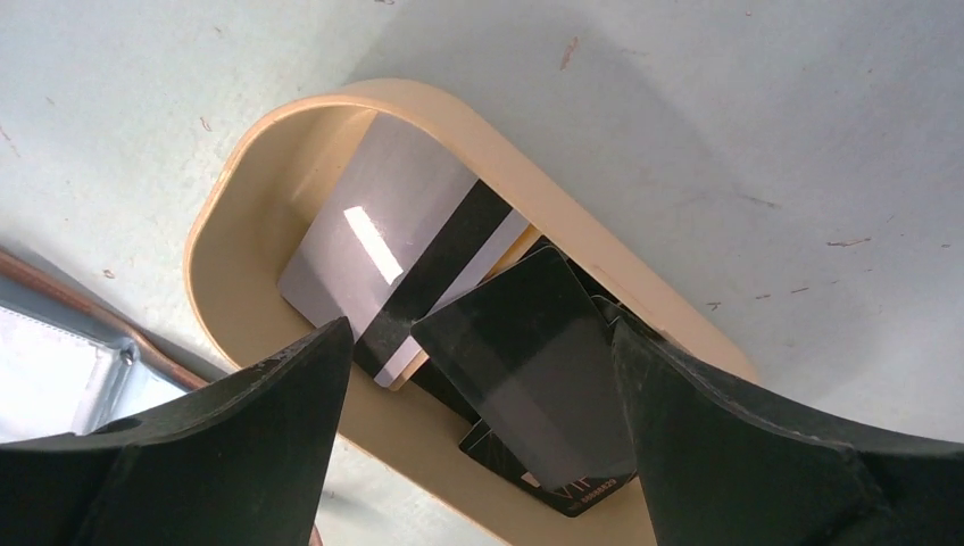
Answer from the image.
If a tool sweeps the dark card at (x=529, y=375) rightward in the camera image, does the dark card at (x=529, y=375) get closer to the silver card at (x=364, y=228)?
no
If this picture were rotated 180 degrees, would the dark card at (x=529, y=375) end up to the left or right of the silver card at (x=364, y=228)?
left
